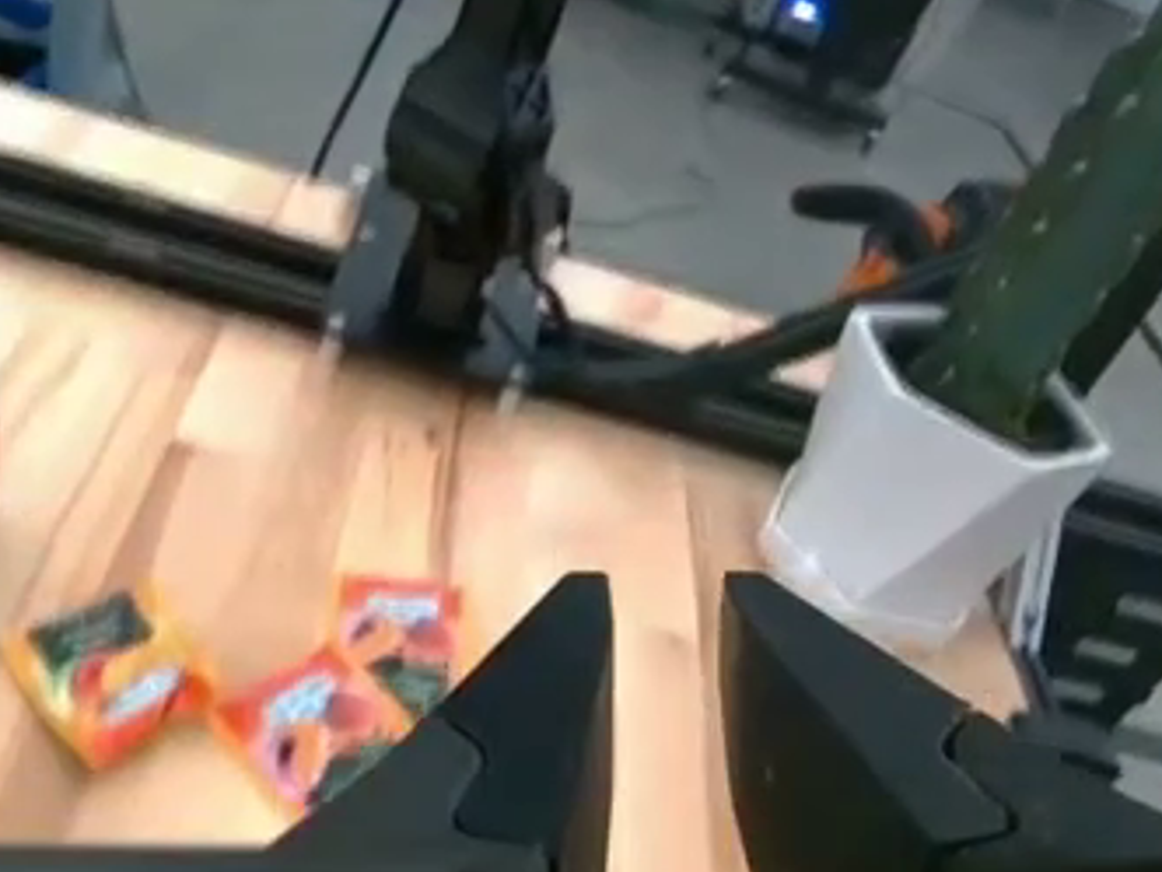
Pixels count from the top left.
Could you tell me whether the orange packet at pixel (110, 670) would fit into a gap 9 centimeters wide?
Yes
